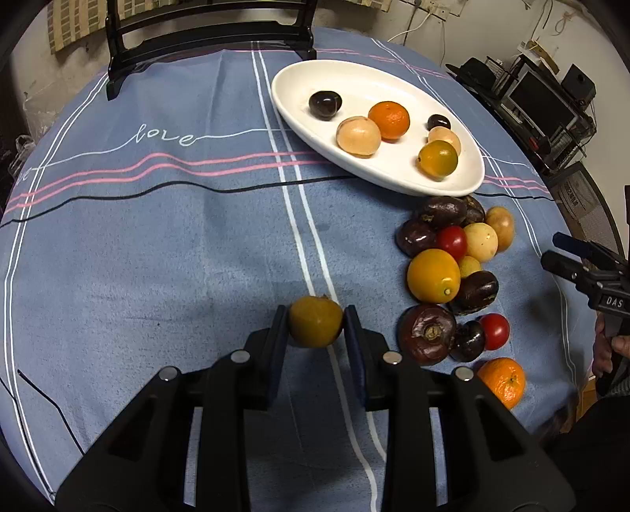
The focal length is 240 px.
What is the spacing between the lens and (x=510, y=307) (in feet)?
0.56

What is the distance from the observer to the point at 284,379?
12.3 cm

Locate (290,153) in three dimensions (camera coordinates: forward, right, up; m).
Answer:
(0.202, -0.021, 0.086)

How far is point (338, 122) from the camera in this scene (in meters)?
0.23

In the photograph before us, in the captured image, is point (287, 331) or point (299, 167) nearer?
point (287, 331)

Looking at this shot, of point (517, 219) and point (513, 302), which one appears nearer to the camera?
point (513, 302)

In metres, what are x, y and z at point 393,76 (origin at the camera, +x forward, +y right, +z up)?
(0.284, 0.121, 0.263)

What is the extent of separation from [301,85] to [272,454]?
343 mm

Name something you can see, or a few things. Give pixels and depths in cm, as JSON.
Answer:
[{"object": "tablecloth", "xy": [165, 244], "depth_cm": 14.1}, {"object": "yellow fruit", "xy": [315, 321], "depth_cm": 11.0}]

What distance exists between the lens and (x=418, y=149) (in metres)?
0.24

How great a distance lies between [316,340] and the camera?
11.1 cm

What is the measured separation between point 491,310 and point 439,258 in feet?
0.30

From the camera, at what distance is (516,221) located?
23.2 cm

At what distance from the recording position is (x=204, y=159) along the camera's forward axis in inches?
7.20

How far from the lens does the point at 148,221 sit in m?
0.14

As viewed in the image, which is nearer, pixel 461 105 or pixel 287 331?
pixel 287 331

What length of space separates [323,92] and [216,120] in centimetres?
11.2

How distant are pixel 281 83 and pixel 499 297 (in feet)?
1.00
